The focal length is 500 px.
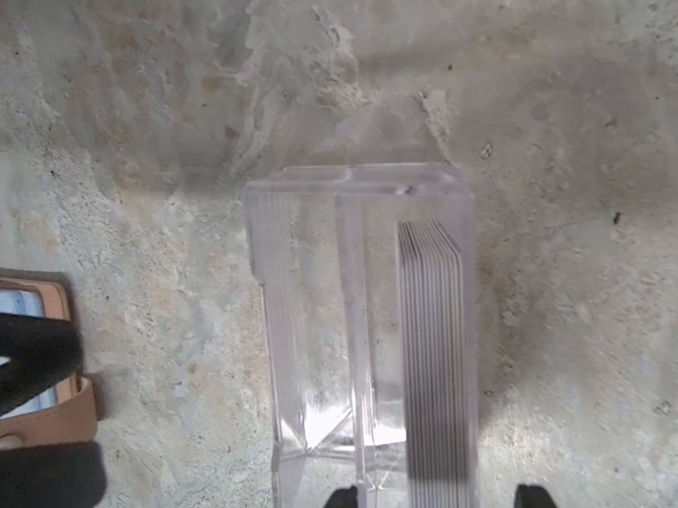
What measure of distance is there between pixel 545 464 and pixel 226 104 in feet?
0.55

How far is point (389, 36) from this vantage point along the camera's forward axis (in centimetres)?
16.1

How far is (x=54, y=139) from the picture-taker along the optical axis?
0.766ft

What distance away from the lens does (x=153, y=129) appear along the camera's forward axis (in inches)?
8.28

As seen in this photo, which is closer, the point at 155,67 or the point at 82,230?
the point at 155,67

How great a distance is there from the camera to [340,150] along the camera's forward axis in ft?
0.58

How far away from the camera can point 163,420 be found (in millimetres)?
239

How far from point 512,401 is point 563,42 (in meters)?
0.11

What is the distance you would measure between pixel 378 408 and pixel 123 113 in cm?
14.8

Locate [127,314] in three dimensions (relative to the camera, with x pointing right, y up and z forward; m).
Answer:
(-0.087, -0.023, 0.235)

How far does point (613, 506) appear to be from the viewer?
157 millimetres

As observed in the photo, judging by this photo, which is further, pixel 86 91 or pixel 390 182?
pixel 86 91

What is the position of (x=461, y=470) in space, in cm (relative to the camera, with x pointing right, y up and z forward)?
(2.8, -4.6, 11.0)

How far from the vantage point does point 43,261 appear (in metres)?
0.25

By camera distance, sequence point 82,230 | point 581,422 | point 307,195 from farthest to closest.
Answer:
point 82,230 > point 307,195 > point 581,422

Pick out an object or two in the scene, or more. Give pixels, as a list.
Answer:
- credit cards [436, 341]
- clear box [311, 341]

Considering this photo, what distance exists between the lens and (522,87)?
145mm

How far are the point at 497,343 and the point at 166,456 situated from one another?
159mm
